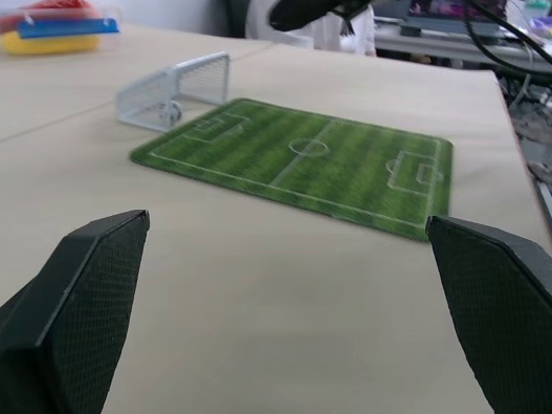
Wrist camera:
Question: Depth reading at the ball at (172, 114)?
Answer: 0.358 m

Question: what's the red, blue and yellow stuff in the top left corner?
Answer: It's a blurry group of colorful items, seemingly in a clear container or wrap, but I can't tell exactly what they are.

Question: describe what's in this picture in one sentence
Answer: A gripper's two dark textured fingers frame a pale tabletop with a mat printed like a green soccer field, a small white goal at its far left end, and some blurry colorful items in the background.

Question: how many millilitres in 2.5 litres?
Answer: 2.5 litres is 2500 millilitres.

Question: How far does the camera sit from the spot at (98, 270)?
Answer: 0.070 m

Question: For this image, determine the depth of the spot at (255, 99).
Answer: 0.464 m

